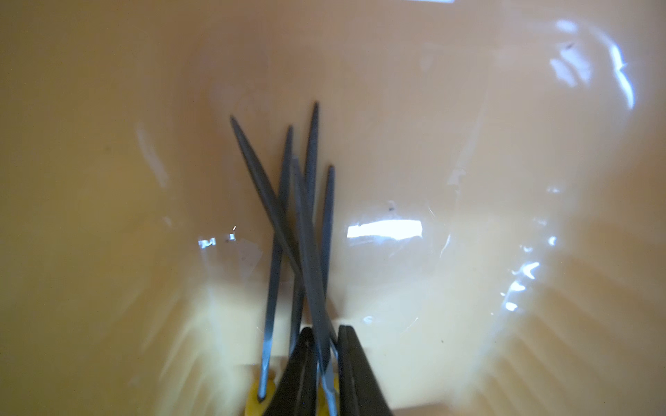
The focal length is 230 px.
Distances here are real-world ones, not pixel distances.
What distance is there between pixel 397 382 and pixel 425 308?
0.196 feet

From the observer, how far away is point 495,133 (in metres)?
0.070

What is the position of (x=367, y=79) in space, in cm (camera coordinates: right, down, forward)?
(1.0, -3.0, 6.0)

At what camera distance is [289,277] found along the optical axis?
0.087 metres

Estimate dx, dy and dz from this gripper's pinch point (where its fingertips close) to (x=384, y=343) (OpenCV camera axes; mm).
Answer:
(27, 13, 20)

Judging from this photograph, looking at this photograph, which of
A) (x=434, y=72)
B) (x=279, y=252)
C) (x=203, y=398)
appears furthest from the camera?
(x=203, y=398)

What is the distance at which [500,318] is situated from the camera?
11.1cm

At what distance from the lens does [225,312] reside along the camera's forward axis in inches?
3.72

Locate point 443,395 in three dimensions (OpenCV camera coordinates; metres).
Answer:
(0.072, 0.111, 0.146)

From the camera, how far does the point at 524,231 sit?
0.089 m

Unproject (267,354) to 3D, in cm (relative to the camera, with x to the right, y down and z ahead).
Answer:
(-2.8, 6.3, 10.6)

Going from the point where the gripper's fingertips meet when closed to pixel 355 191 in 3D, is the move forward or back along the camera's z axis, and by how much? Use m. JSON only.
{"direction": "back", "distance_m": 0.021}

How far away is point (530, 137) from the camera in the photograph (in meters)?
0.071

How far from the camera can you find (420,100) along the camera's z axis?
0.064m

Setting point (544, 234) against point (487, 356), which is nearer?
point (544, 234)

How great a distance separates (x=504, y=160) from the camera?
74mm

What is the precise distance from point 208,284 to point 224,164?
4.6 cm

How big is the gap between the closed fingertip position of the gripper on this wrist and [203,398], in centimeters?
6.3

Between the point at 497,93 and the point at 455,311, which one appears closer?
the point at 497,93

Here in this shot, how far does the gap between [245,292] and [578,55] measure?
0.406 ft

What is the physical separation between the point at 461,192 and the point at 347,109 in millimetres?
47

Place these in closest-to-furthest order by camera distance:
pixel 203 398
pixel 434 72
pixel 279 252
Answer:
pixel 434 72 < pixel 279 252 < pixel 203 398

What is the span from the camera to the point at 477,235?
0.288ft

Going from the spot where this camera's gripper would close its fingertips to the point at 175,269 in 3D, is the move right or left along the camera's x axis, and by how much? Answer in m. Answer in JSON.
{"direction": "left", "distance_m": 0.051}

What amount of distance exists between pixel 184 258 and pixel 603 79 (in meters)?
0.136

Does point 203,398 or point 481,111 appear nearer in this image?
point 481,111

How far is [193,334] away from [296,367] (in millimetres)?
47
